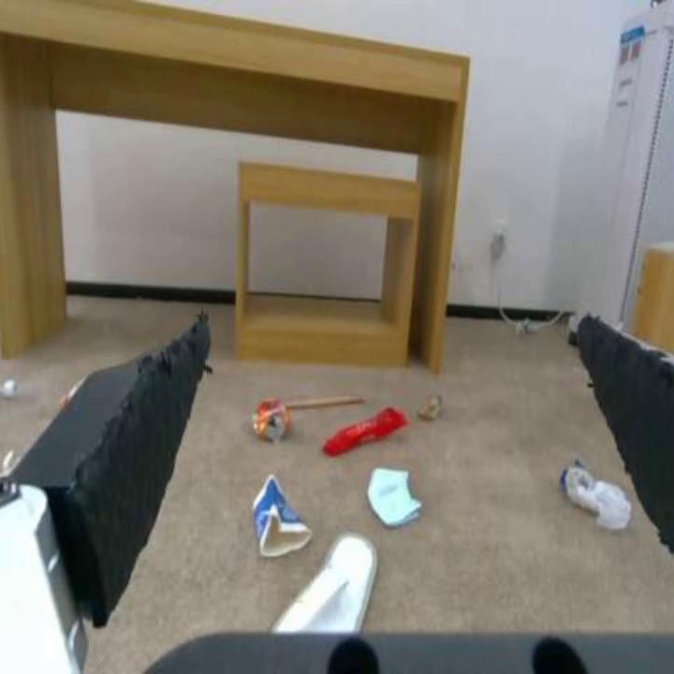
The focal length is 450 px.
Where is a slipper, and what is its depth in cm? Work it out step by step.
Position in the image: (331, 605)
Edges: (313, 580), (363, 617)
Size in pixels = √((363 - 313)² + (617 - 580)²) = 62 px
Real size ≈ 8.9 cm
Depth = focal length · real size / size in pixels = 450 · 8.9 / 62 = 64.6 cm
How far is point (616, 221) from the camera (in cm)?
175.2
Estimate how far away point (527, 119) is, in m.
2.09
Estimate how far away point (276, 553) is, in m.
0.76
